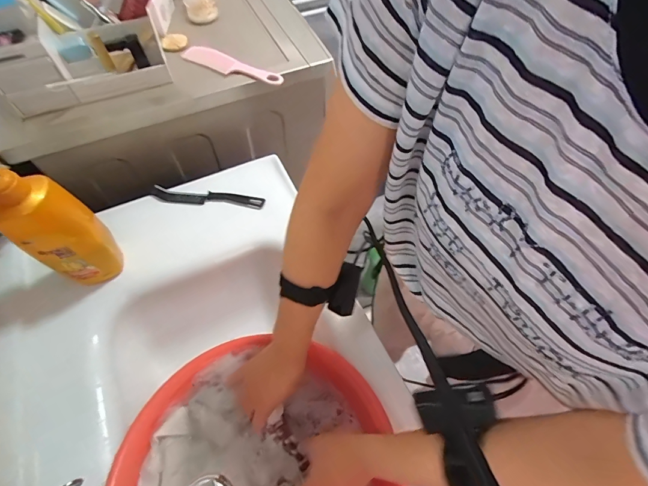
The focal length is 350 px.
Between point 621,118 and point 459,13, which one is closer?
point 621,118

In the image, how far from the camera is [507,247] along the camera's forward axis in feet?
0.756

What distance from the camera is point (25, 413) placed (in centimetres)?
45.5

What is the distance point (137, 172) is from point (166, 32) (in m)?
0.297

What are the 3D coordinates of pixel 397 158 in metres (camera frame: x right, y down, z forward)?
(0.060, -0.069, 0.287)

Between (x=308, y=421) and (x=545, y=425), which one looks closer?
(x=545, y=425)

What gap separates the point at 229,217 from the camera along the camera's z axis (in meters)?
0.644

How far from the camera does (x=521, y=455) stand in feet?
0.923

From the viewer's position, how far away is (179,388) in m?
0.524

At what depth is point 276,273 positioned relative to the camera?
26.20 inches

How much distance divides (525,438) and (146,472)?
0.454 m

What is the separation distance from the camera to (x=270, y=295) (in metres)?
0.671

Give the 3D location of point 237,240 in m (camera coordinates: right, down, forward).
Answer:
(-0.159, -0.004, 0.634)

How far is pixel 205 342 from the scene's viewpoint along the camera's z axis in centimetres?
63.0

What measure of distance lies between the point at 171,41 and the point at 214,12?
117mm

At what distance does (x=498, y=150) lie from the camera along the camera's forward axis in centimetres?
20.6

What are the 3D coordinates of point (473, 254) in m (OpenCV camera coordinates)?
(0.109, 0.008, 0.257)

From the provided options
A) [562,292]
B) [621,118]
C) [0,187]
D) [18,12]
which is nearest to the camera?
[621,118]

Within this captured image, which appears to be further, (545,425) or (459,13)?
(545,425)

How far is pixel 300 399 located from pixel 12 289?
477 millimetres

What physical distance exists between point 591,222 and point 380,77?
0.162 m

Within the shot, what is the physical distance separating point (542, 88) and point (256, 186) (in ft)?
1.801

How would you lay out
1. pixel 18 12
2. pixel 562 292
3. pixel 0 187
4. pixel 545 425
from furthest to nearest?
pixel 18 12, pixel 0 187, pixel 545 425, pixel 562 292
